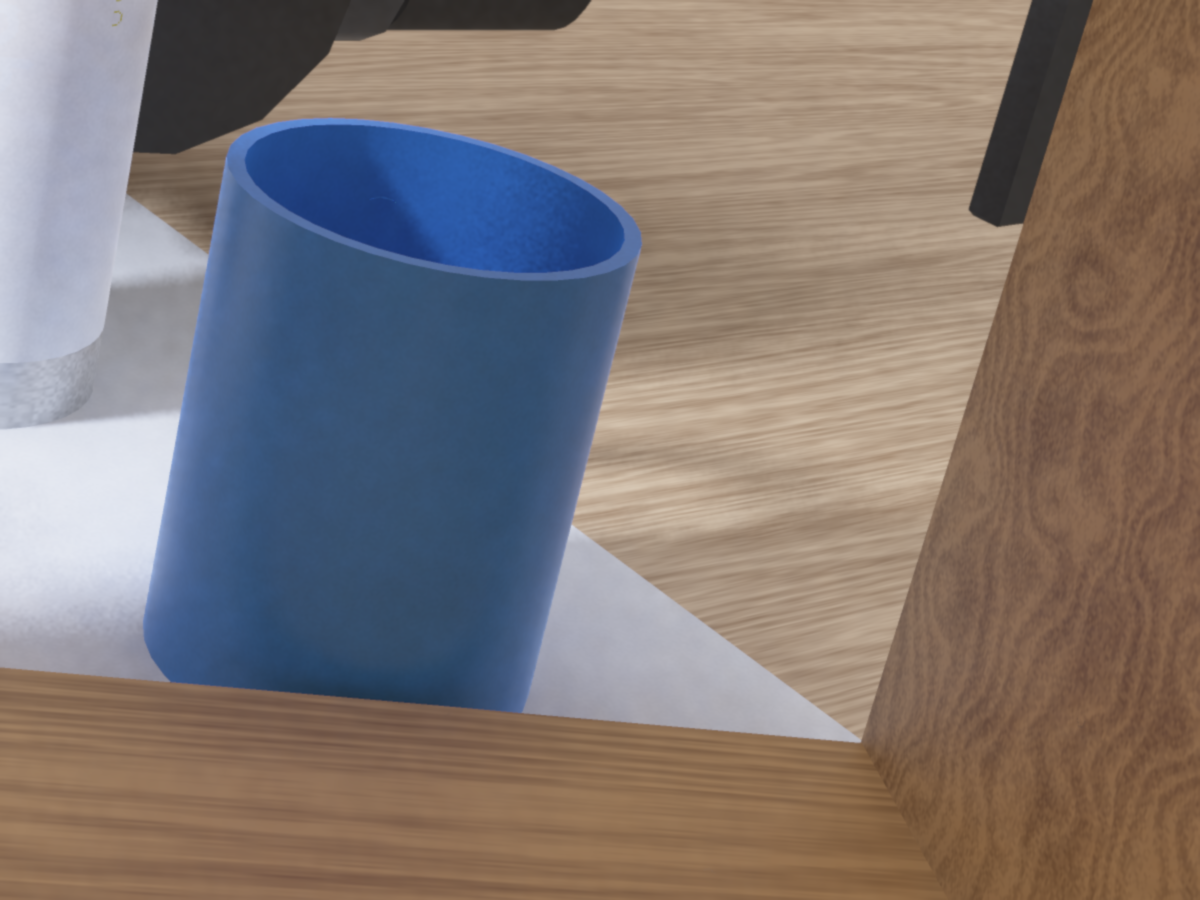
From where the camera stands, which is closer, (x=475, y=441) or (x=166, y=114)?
(x=475, y=441)

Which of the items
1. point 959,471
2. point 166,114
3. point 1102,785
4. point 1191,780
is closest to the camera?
point 1191,780

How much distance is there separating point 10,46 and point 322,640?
0.138 meters

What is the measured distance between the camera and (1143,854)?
1.183ft

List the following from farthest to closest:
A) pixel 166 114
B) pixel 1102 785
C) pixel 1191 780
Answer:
1. pixel 166 114
2. pixel 1102 785
3. pixel 1191 780

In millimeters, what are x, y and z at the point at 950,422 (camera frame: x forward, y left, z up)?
(653, -88, 7)

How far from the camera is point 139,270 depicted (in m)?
0.620

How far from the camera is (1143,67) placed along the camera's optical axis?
1.269ft

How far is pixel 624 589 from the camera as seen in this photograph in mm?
526

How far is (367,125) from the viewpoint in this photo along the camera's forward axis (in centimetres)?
46.6

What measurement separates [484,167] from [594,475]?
0.119m

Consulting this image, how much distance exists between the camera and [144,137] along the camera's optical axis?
0.595m

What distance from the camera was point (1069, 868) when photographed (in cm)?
38.1

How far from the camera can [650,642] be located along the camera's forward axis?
507mm

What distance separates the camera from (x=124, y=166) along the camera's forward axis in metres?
0.525

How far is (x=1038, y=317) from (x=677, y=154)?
15.94 inches

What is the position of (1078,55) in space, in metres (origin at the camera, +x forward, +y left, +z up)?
(0.408, -0.075, 0.062)

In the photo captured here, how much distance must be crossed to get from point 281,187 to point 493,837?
0.127 meters

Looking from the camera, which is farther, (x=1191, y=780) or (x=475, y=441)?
(x=475, y=441)

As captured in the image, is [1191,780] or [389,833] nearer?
[1191,780]

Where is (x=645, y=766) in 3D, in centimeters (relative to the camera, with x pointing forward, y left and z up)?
(43.5, -0.8, -5.3)

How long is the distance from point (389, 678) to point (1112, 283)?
139 millimetres

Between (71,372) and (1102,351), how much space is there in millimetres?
234
